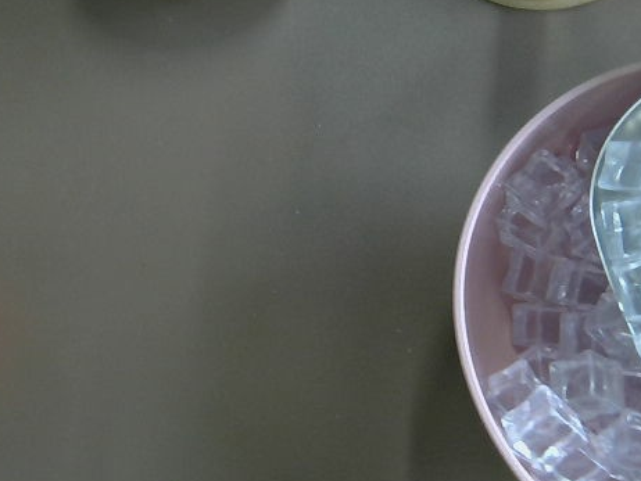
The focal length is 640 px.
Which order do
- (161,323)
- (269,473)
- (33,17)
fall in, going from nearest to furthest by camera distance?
(269,473) < (161,323) < (33,17)

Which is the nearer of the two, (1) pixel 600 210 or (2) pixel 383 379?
(1) pixel 600 210

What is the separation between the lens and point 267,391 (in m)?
0.329

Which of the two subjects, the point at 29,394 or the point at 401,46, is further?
the point at 401,46

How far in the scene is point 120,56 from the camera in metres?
0.378

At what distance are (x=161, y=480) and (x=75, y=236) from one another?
0.457 feet

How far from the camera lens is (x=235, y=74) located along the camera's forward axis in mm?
371

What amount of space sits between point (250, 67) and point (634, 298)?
0.238 metres

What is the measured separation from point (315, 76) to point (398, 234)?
4.09 inches

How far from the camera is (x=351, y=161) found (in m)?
0.356

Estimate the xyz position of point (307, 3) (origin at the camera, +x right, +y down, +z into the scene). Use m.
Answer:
(-0.008, -0.139, 0.380)

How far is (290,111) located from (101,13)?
13.1 cm

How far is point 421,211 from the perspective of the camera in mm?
347

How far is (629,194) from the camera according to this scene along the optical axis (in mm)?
251

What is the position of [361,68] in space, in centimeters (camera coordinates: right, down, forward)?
(2.3, -9.8, 36.8)

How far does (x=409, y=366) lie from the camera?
0.328 meters

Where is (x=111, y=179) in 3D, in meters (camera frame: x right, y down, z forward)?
(-0.117, -0.034, 0.360)

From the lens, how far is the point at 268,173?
35.6cm

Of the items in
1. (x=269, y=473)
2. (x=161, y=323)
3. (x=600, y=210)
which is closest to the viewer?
(x=600, y=210)

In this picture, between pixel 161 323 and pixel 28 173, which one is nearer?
pixel 161 323

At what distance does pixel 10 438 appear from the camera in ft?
1.082

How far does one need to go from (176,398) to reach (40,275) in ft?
0.336

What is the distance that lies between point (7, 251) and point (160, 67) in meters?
0.135
